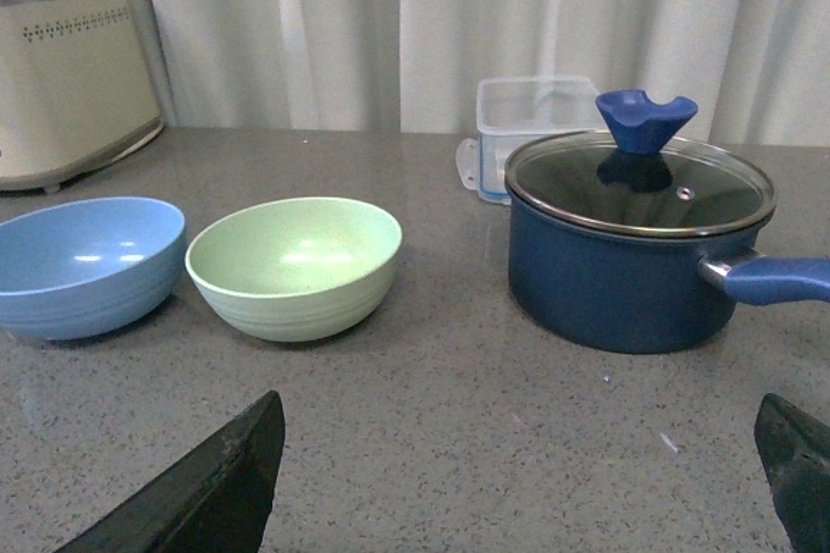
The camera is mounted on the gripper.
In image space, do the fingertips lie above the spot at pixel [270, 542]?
Yes
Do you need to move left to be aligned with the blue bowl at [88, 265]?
Yes
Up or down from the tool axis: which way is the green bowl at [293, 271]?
down
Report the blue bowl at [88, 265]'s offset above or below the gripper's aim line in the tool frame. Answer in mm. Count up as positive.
-130
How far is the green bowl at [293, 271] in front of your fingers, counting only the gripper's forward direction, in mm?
288
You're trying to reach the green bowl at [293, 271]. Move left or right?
left
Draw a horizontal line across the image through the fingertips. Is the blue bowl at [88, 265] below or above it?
Above
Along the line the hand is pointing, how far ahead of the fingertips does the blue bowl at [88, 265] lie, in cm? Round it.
29
